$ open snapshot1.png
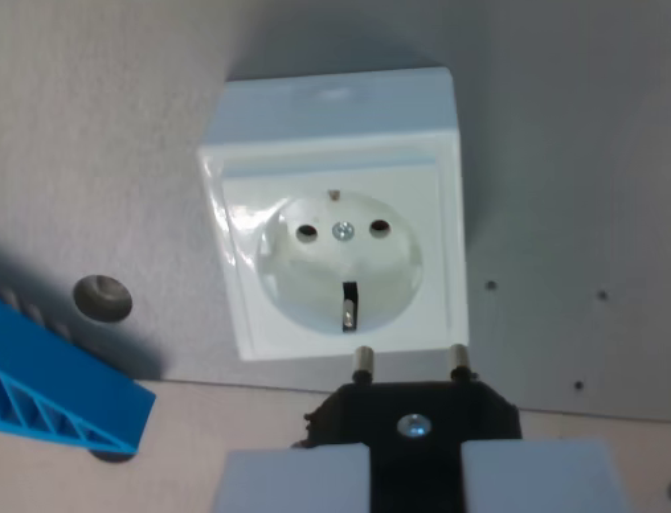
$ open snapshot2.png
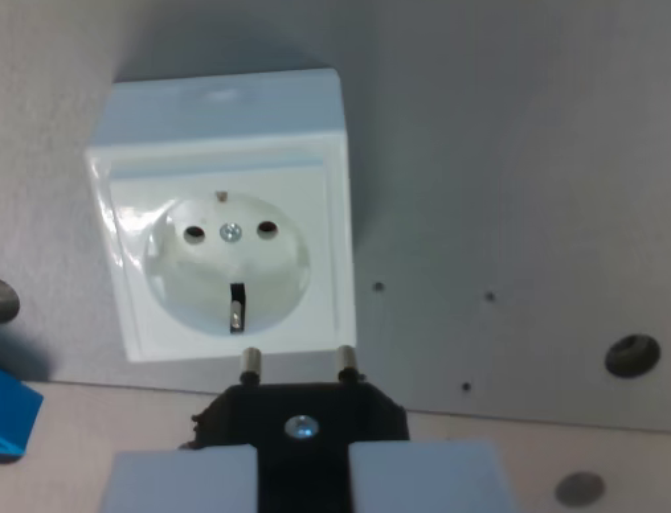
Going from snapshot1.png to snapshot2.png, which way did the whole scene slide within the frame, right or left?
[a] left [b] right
a
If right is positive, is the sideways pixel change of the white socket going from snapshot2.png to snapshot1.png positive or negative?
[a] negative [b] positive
b
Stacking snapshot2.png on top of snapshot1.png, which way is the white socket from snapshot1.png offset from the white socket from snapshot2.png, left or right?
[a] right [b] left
a
